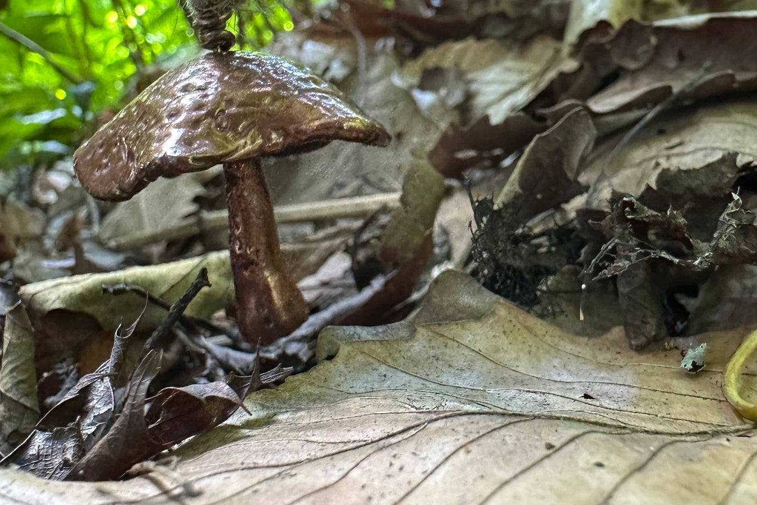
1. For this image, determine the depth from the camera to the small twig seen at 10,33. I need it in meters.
Roughly 0.248 meters from the viewpoint.
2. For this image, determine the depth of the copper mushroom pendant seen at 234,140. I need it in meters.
Roughly 0.119 meters from the viewpoint.
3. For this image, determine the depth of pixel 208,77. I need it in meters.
Roughly 0.126 meters from the viewpoint.
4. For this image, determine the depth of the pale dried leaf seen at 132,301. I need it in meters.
Roughly 0.141 meters from the viewpoint.
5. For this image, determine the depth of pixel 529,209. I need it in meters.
Roughly 0.144 meters from the viewpoint.
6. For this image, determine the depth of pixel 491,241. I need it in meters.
Roughly 0.135 meters from the viewpoint.
